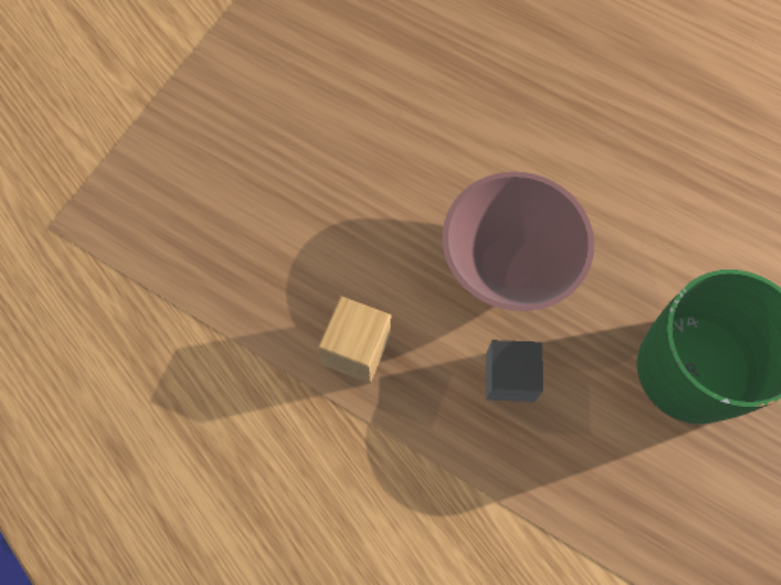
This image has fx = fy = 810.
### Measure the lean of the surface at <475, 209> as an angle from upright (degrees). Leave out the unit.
31

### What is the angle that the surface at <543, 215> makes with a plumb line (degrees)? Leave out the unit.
34

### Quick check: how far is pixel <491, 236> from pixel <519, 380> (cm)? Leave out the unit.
9.6

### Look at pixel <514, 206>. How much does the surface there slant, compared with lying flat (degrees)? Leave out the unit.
55

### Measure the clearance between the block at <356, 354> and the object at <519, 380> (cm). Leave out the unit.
5.6

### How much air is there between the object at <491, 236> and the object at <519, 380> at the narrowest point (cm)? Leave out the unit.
1.6

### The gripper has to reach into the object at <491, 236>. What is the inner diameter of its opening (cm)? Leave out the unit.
7.8

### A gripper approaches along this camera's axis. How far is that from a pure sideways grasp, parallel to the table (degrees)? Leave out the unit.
70

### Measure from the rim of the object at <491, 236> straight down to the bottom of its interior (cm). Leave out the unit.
3.5

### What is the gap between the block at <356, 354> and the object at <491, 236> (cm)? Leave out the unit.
4.1

